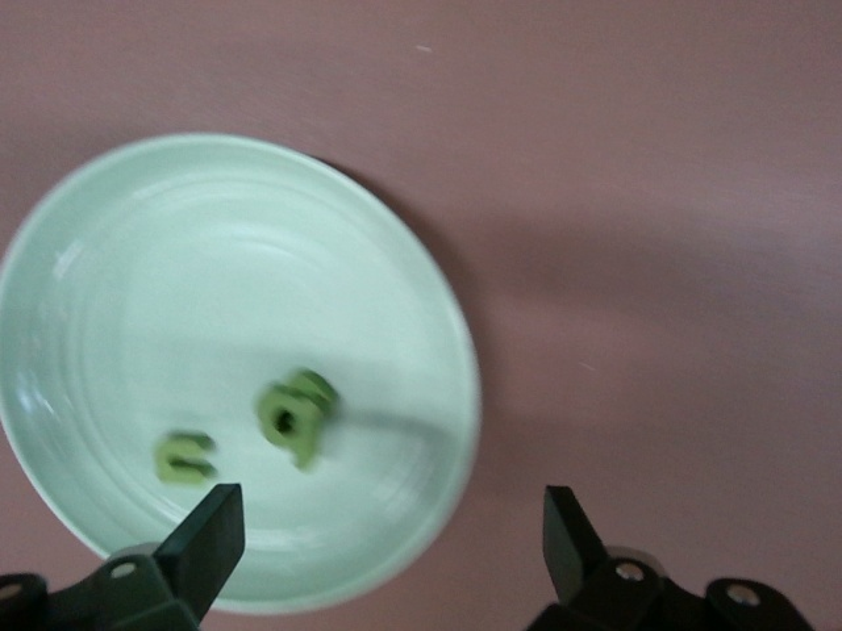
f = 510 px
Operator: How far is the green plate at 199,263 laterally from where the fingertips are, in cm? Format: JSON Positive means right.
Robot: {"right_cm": -8.3}
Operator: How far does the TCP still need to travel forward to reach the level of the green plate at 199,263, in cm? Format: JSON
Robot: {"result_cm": 5.3}
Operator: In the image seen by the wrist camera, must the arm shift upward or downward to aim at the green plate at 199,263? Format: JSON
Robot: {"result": "up"}
